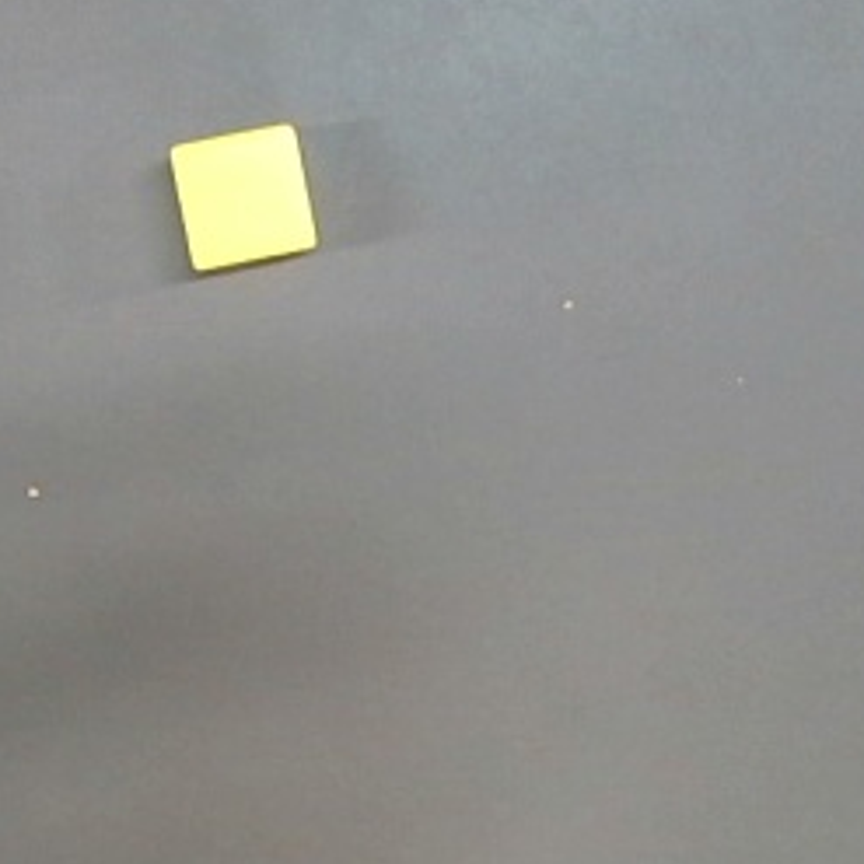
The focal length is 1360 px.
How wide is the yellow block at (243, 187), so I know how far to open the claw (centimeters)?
4.9 centimeters

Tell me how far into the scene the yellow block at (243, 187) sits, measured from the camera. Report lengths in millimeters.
529 millimeters

